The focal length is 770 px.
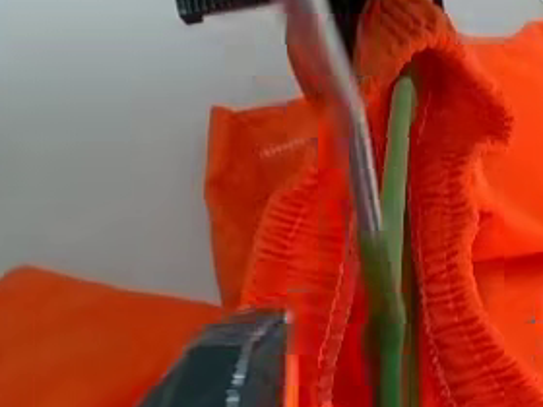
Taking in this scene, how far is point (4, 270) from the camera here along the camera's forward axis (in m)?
0.322

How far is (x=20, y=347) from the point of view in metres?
0.288

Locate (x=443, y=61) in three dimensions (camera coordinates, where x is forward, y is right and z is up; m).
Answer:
(0.185, 0.041, 0.034)

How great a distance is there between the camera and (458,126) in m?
0.189

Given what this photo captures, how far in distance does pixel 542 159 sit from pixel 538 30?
75 millimetres

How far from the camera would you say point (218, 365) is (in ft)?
0.247

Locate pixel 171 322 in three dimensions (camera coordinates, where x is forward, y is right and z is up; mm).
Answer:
(289, -36, -45)

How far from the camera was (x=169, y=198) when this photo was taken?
1.132ft

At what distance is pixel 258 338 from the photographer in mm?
83

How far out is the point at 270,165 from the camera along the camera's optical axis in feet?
1.108

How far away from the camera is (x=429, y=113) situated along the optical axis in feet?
0.626

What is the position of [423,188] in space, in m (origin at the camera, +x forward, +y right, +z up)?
(0.182, 0.037, 0.004)

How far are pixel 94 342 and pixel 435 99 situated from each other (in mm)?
163

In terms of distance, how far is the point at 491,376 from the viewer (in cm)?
15.1

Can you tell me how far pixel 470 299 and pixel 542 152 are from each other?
0.193 m
